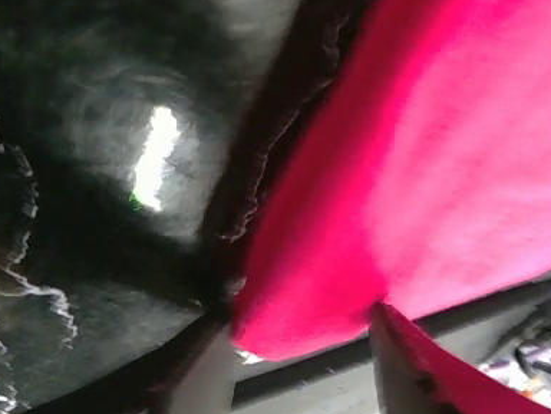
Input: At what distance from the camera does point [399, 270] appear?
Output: I'd estimate 5.7 inches.
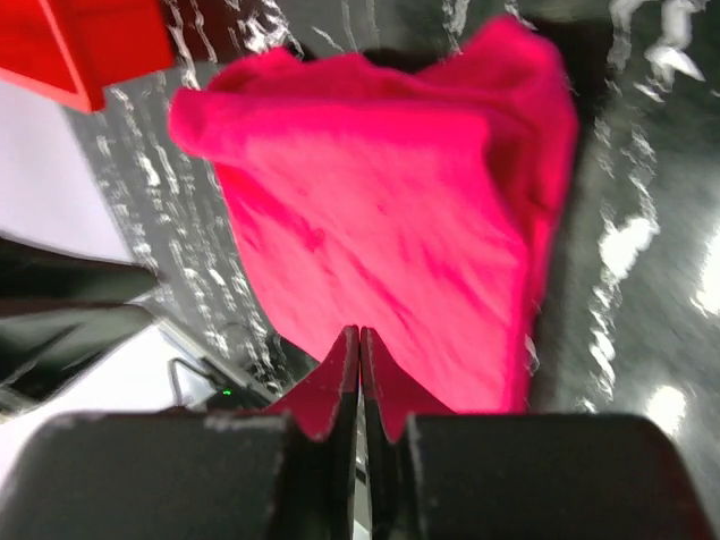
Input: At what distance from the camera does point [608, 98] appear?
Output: I'd estimate 6.3 inches.
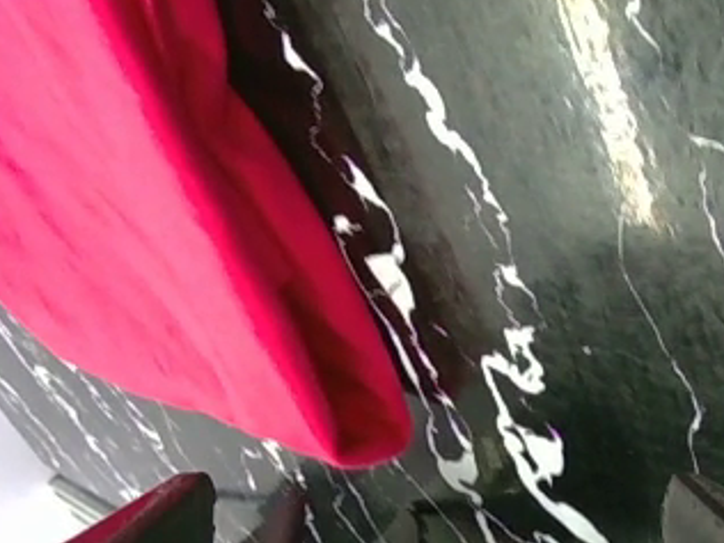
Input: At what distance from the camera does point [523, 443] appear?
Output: I'd estimate 9.5 inches.
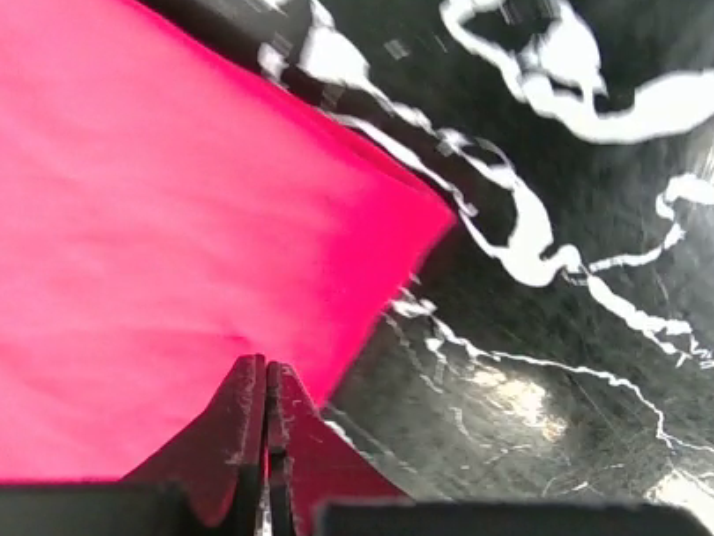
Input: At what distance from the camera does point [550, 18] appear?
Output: I'd estimate 7.0 inches.
